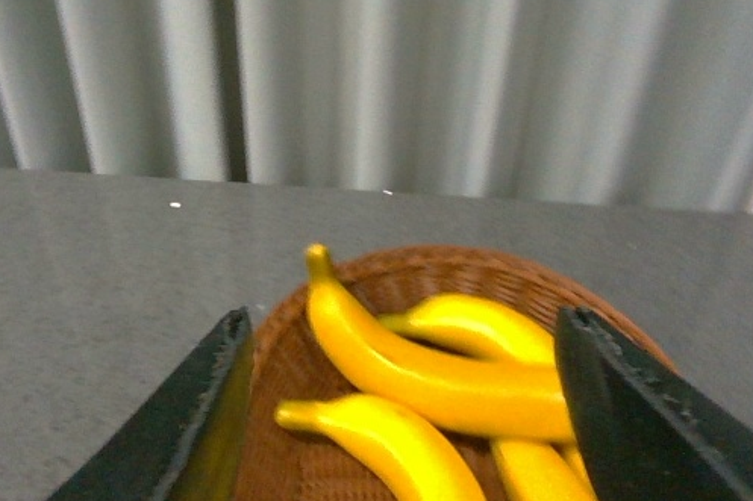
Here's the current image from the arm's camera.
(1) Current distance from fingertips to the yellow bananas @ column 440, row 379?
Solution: Approximately 10.4 inches.
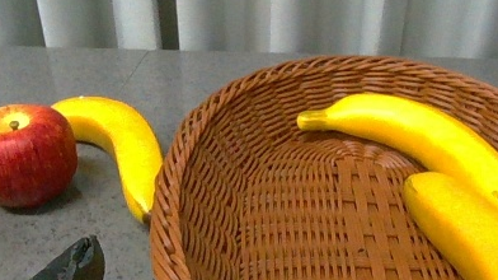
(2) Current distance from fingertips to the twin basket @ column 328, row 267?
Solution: Approximately 8.1 inches.
